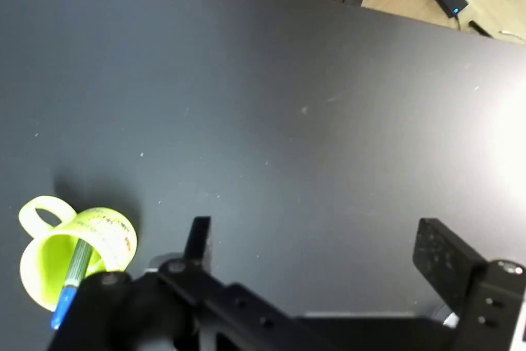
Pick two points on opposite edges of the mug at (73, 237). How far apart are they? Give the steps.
Physical span: about 11.4 cm
Opposite edges: (22, 282), (109, 208)
Span in pixels = sqrt((109 - 22)^2 + (282 - 208)^2) = 114 px
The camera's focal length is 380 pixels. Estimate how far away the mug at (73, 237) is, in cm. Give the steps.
Distance = focal length * physical span / span in pixels = 380 * 11.4 / 114 = 38.0 cm
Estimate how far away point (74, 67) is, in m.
0.42
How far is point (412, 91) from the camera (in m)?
0.43
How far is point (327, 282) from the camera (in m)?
0.47
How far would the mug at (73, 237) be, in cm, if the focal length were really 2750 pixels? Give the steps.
Distance = focal length * physical span / span in pixels = 2750 * 11.4 / 114 = 275.0 cm
